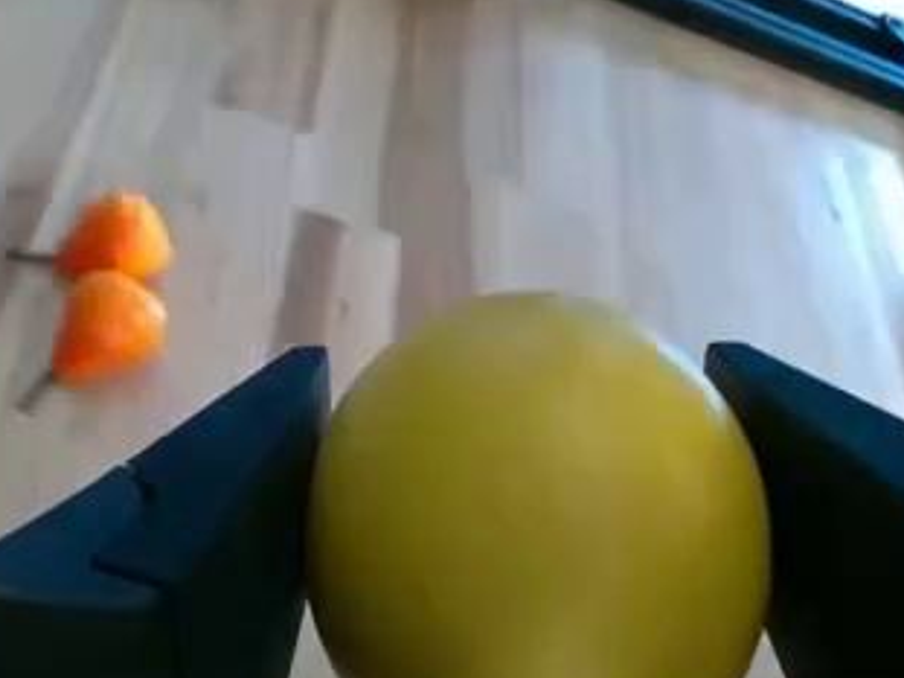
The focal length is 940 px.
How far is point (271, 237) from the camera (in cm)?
36.2
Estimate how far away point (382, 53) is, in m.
0.451
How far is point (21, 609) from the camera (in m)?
0.042
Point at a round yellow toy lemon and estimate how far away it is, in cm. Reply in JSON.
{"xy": [536, 510], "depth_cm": 7.5}
